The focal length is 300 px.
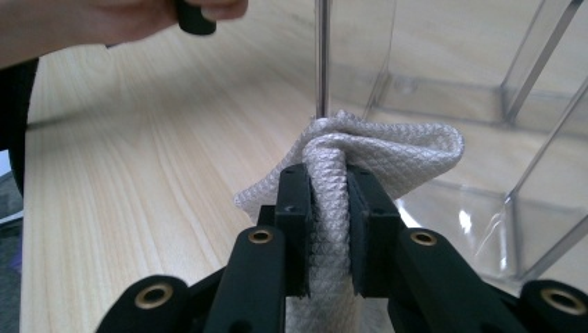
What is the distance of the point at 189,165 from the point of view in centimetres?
18.5

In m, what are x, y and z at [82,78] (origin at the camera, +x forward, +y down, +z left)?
(0.276, -0.082, 0.194)

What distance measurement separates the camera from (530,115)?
0.187 meters

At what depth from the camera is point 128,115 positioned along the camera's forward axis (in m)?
0.229

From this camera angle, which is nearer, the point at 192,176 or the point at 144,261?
the point at 144,261

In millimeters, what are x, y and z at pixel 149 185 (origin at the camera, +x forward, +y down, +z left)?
(178, 10, 85)

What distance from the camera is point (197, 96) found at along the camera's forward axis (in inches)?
9.34

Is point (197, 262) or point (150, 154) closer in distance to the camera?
point (197, 262)

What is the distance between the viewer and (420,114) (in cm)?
19.7

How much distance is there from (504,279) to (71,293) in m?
0.189

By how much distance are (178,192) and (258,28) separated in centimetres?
21.4

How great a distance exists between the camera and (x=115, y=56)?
0.302 m

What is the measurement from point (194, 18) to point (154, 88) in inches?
3.64

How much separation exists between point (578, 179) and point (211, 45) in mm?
298

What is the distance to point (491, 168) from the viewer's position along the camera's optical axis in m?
0.162

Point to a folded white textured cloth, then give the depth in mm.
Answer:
[387,149], 103 mm

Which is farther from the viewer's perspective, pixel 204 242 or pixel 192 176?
pixel 192 176

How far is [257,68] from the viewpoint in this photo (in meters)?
0.257
